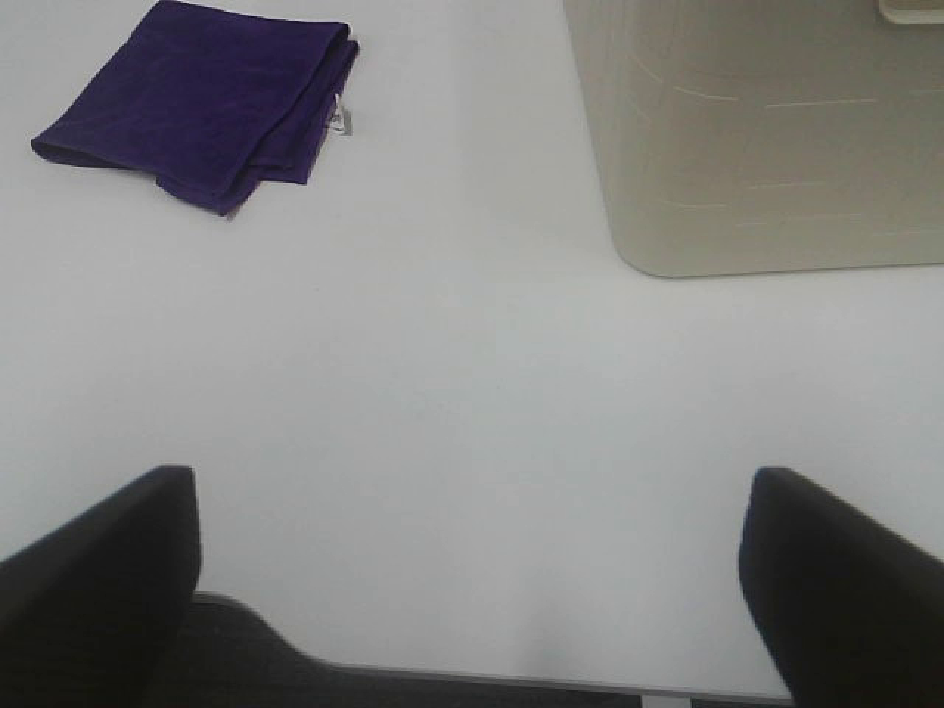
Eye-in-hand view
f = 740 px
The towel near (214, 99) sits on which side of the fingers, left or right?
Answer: I'm going with left.
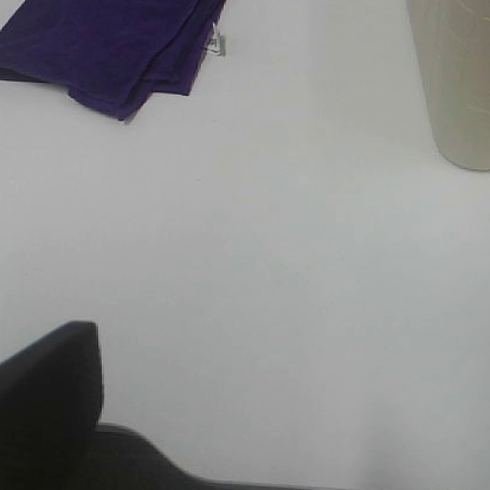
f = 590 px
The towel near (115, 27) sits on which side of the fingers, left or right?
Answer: I'm going with left.
